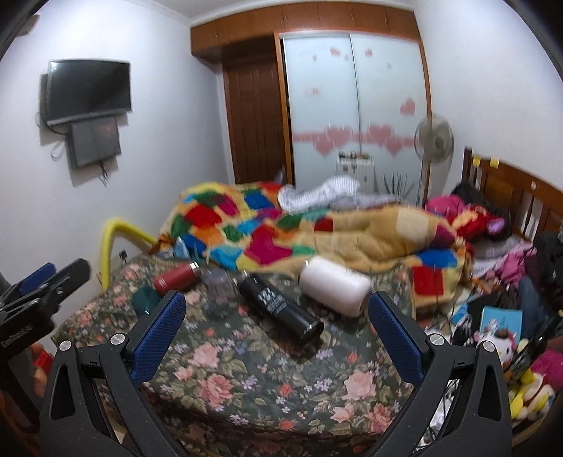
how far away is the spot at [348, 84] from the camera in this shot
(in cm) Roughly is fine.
169cm
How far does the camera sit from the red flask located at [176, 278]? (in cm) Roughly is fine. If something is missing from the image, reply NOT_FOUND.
49cm
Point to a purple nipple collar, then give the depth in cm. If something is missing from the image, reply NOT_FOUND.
NOT_FOUND
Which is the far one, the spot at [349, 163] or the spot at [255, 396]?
the spot at [349, 163]
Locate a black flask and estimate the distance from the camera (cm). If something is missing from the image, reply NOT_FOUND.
[282, 311], 36cm
